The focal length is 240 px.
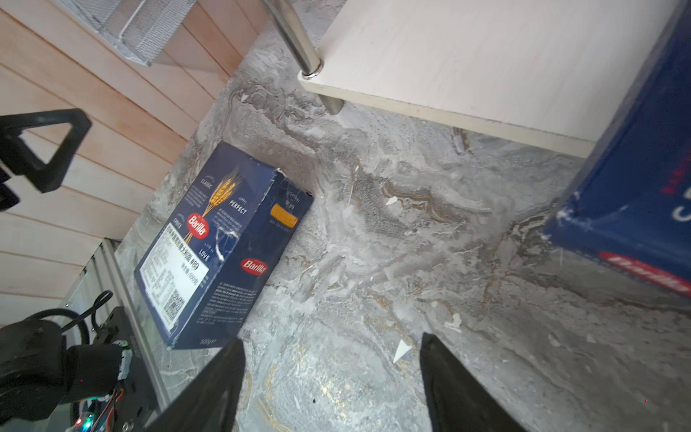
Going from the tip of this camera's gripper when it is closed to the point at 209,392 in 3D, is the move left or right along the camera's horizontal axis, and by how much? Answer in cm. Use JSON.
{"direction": "left", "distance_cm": 3.6}

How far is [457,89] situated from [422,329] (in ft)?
0.615

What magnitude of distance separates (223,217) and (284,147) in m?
0.155

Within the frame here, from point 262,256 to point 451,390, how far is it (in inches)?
8.98

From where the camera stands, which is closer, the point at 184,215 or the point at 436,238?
the point at 436,238

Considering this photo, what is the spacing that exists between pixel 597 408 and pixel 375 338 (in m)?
0.142

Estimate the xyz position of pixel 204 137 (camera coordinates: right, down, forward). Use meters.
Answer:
(-0.264, -0.147, 0.504)

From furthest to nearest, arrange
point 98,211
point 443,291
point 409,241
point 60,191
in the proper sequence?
point 98,211 → point 60,191 → point 409,241 → point 443,291

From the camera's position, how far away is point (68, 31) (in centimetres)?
40.9

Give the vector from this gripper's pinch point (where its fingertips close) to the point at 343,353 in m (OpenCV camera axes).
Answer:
(0.011, 0.073, 0.132)

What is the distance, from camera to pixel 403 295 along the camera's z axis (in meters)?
0.221

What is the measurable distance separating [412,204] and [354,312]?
0.382 feet

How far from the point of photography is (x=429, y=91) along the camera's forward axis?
0.679 feet

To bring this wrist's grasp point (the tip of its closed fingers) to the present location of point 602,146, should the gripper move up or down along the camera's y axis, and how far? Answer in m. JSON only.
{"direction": "up", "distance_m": 0.081}

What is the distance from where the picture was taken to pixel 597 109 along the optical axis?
147 millimetres

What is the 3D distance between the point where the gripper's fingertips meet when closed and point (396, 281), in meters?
0.146

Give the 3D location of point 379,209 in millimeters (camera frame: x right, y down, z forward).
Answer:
(52, -4, 262)

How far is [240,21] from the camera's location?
0.588m

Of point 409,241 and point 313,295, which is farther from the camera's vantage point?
point 313,295

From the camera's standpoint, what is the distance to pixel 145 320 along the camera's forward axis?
1.254 ft

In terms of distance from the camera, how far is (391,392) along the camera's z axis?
19.9 centimetres

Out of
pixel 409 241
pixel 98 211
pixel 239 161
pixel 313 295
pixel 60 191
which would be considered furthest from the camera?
pixel 98 211

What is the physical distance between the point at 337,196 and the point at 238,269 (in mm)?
134

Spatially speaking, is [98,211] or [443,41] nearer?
[443,41]

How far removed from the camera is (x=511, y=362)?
172mm

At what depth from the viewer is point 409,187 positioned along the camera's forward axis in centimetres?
25.5

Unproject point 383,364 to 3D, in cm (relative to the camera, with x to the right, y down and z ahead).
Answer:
(4.5, 12.2, 20.9)
